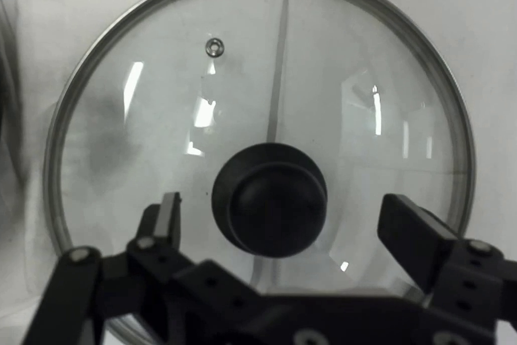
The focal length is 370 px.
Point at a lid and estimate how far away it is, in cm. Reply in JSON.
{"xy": [234, 67], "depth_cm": 20.8}
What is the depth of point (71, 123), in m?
0.212
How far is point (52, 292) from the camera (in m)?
0.093
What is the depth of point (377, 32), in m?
0.207
